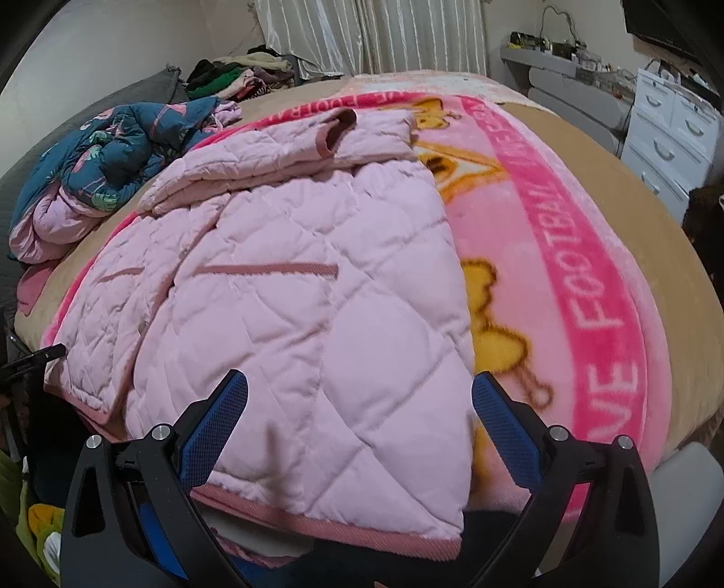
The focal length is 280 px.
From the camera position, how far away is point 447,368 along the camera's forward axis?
14.0 cm

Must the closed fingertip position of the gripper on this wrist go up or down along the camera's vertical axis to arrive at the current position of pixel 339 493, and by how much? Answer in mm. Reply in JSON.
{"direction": "down", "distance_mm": 61}

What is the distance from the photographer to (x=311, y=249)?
22.7 cm

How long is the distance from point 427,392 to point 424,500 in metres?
0.06

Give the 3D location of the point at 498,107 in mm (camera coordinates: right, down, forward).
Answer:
(362, -495, 531)

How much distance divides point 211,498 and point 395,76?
1726mm

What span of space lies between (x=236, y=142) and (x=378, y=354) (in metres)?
0.43

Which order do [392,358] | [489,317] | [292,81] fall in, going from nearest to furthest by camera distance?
1. [392,358]
2. [489,317]
3. [292,81]

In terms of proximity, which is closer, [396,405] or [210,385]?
[396,405]

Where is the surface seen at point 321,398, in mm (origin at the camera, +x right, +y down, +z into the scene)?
(-21, 55, 142)

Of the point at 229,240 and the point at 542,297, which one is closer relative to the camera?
the point at 542,297

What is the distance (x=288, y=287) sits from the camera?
0.20 metres

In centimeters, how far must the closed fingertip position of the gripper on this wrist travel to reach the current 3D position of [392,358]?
2.4

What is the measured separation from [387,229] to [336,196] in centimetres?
9.5

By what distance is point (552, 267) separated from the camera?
8.16 inches

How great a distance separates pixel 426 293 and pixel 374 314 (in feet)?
0.12

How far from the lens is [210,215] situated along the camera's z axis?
1.053 feet

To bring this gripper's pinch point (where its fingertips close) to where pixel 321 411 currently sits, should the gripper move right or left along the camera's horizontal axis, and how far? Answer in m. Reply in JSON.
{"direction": "left", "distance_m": 0.022}

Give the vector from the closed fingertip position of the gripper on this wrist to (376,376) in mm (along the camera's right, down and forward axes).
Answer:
(8, 5, 12)

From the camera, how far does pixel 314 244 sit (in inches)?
9.04

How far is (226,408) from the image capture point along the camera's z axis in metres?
0.09

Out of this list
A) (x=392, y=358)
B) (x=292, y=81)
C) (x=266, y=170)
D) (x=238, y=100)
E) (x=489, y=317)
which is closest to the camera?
(x=392, y=358)

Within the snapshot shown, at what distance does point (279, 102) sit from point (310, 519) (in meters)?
1.51

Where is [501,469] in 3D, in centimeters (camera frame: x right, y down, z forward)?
(8.3, 10.1, 12.5)

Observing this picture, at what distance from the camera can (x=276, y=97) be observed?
123.7 centimetres

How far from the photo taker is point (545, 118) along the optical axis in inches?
20.28

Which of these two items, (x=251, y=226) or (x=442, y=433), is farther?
(x=251, y=226)
